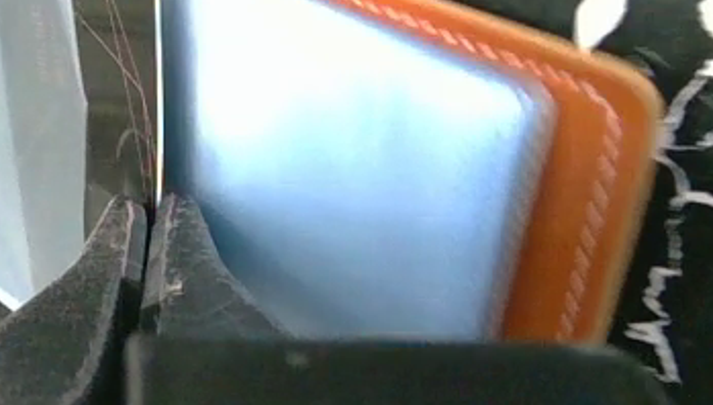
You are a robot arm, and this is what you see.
Operator: What's the depth to pixel (x=503, y=60)? Reply in plain English.
Robot: About 11.8 centimeters from the camera.
Operator: How far into the scene is pixel (x=103, y=181), counting from the camera? Reply in plain English.
Robot: The depth is 15.8 centimeters.
Operator: How much distance lies between pixel (x=107, y=78) and pixel (x=503, y=60), point to point? Reply in plain English.
Robot: ~7.0 centimeters
Operator: Checking: how far is pixel (x=593, y=101) from my camera right now? Reply in plain English.
Robot: 11.4 centimeters from the camera.
Operator: Can you tell how far pixel (x=107, y=78) is from the camera? Reply in plain English.
Robot: 15.0 centimeters, roughly.
